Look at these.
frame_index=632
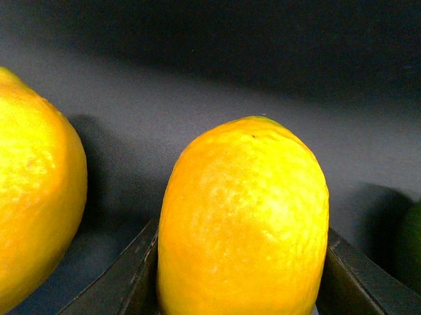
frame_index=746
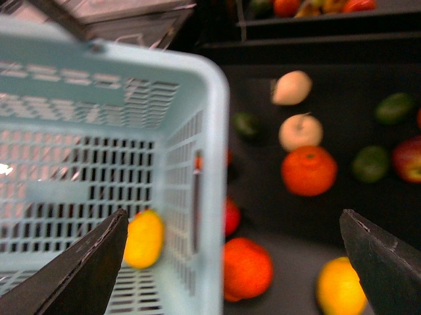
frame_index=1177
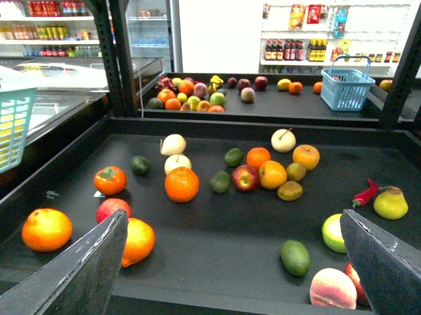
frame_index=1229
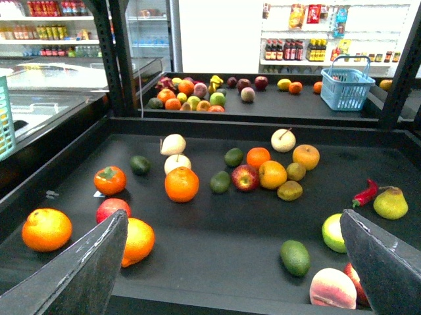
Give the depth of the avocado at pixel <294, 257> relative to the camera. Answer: The camera is 52.0 cm from the avocado at pixel <294, 257>.
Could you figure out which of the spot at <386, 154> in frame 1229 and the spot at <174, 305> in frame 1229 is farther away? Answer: The spot at <386, 154> in frame 1229 is further.
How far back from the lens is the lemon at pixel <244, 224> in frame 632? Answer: Roughly 6.2 cm from the viewpoint.
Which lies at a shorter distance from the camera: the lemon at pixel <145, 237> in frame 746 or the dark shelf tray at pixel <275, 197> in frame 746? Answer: The lemon is nearer the lens.
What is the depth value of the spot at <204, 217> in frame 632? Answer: It's roughly 6.4 cm from the lens.
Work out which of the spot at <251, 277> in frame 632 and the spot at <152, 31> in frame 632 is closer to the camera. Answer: The spot at <251, 277> in frame 632 is nearer the lens.
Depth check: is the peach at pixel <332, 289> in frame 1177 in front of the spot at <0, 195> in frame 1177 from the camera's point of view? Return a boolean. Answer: true
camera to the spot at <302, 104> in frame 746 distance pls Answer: It's 64.7 cm away.
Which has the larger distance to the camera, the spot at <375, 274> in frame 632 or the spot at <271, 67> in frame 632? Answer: The spot at <271, 67> in frame 632 is further.
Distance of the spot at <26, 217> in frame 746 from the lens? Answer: Around 37.9 cm.
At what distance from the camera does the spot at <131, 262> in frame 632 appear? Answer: 6.7 cm from the camera.
